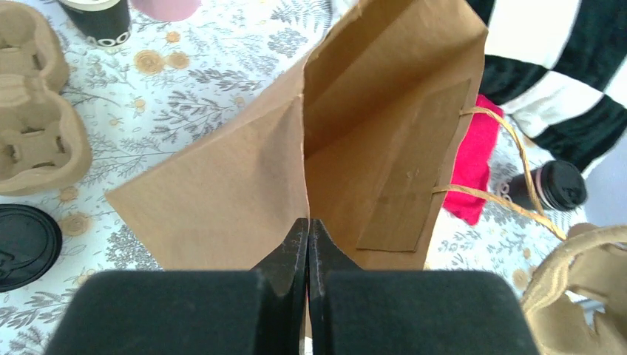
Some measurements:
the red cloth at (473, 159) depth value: 22.8 in
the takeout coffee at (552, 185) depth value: 20.3 in
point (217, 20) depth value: 19.9 in
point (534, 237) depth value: 25.0 in
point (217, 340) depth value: 1.2 in
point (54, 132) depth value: 14.6 in
